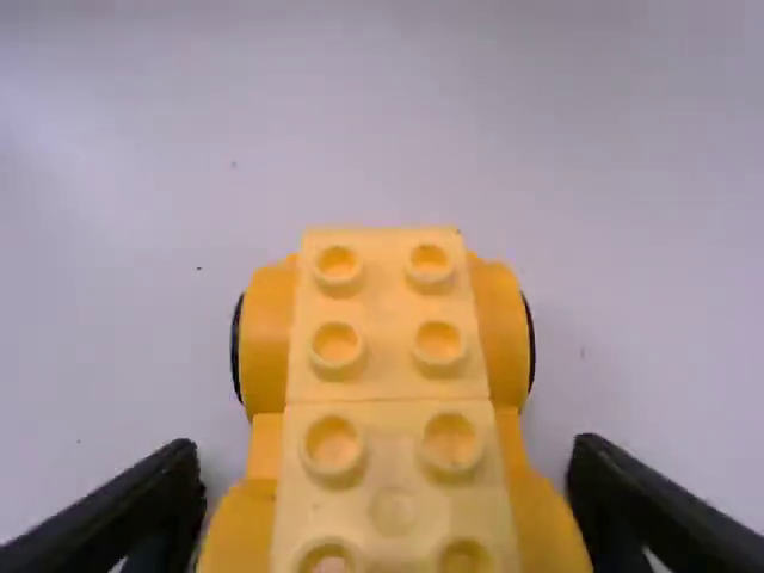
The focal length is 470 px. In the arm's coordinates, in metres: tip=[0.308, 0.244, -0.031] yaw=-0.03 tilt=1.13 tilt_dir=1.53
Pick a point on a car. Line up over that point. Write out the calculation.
Car: pixel (388, 359)
Where the gripper would land: (386, 463)
Offset right in the image: about 0.000 m
Offset up in the image: about 0.007 m
Image right, in the arm's axes = (cos(yaw), sin(yaw)) = (cos(-0.03), sin(-0.03)) = (1.000, -0.030)
Image up, in the arm's axes = (-sin(yaw), cos(yaw)) = (0.030, 1.000)
Move = offset right * image right + offset up * image up = 0.000 * (1.000, -0.030) + 0.007 * (0.030, 1.000) = (0.000, 0.007) m
Target = tip + move = (0.308, 0.244) + (0.000, 0.007) = (0.308, 0.251) m
Length of the move = sqrt(0.000^2 + 0.007^2) = 0.007 m
Lined up to begin with (within 0.02 m)? 0.007 < 0.02, so yes
